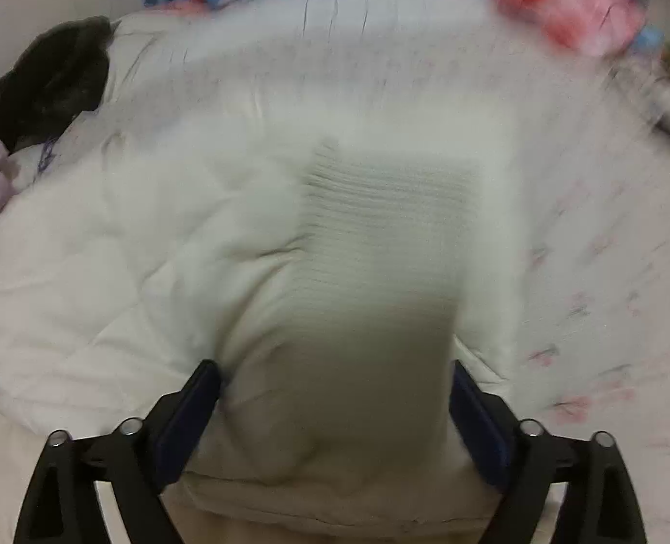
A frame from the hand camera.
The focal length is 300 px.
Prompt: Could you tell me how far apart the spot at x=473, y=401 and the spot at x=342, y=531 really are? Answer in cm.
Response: approx. 6.9 centimetres

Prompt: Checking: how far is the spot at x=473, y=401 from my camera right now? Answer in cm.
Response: approx. 8.2 centimetres

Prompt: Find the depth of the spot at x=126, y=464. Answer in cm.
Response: approx. 4.8 centimetres

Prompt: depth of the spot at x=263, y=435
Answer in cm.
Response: approx. 9.7 centimetres

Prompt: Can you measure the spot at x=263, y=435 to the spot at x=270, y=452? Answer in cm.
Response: approx. 0.7 centimetres

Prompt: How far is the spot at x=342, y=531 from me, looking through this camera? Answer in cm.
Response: approx. 7.9 centimetres

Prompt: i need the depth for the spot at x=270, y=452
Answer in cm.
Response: approx. 9.5 centimetres

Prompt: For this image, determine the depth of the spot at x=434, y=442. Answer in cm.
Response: approx. 9.0 centimetres

